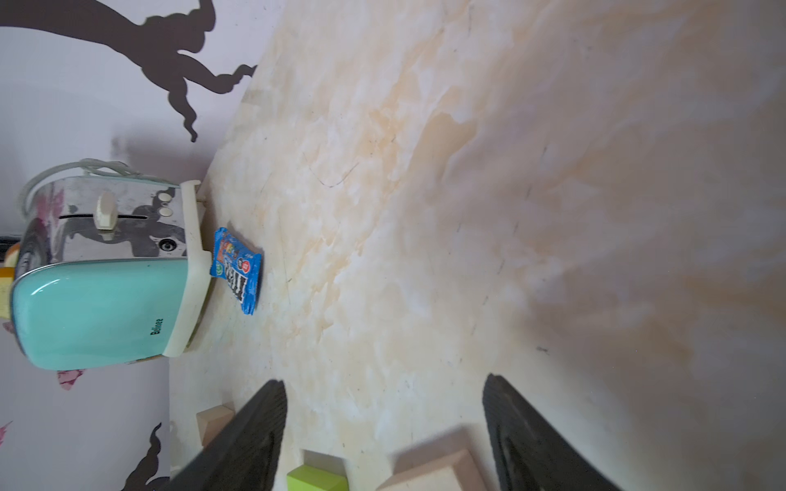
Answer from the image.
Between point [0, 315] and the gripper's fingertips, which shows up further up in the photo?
point [0, 315]
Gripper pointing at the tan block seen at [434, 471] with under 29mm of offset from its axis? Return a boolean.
false
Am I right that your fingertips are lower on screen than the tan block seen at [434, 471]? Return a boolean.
false
